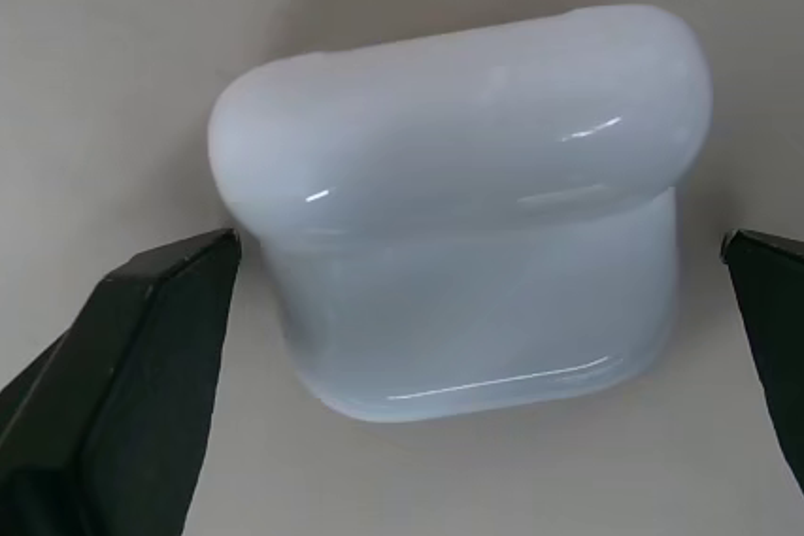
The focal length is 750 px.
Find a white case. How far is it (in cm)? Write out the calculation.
Position in the image: (461, 227)
Edges: (262, 254), (676, 187)
Size in the image = √((676 - 262)² + (254 - 187)²) = 419 px
Real size ≈ 4.7 cm
Distance = focal length · real size / size in the image = 750 · 4.7 / 419 = 8.4 cm
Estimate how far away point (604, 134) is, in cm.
7.3
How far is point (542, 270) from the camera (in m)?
0.086
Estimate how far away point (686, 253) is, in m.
0.101
